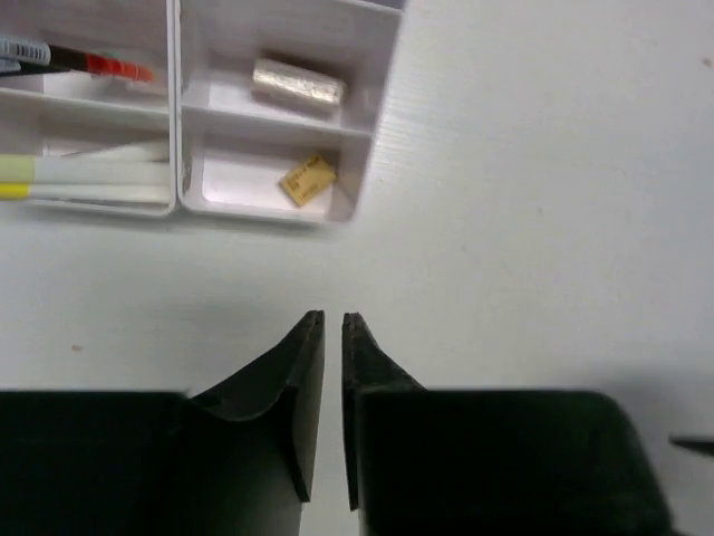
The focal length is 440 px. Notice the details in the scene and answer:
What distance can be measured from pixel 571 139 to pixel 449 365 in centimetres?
20.3

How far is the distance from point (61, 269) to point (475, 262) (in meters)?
0.29

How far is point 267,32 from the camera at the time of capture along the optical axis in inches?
9.18

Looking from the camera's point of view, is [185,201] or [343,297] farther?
[343,297]

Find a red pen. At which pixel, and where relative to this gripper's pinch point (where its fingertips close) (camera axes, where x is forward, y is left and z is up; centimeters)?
(95,64), offset (7.0, 12.3, 12.2)

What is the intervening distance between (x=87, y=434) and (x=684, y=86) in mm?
464

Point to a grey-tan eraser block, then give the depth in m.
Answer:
(296,82), 0.262 m

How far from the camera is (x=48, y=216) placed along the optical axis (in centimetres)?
27.6

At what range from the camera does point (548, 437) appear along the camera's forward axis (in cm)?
3.2

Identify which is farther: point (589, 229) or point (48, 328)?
point (589, 229)

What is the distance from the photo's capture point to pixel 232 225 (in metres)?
0.30

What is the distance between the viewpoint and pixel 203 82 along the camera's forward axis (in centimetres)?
25.2

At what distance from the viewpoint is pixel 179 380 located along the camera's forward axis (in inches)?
12.23

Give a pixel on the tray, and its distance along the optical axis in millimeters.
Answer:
(377, 106), 218 millimeters

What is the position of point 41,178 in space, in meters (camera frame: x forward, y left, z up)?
(0.203, 0.144, 0.044)

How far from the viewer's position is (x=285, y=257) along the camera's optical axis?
311 mm

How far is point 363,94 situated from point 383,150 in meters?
0.05

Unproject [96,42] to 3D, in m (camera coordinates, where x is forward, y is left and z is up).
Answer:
(0.254, 0.148, 0.134)

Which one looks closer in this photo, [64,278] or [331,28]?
[331,28]

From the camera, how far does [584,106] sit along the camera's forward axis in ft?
1.11
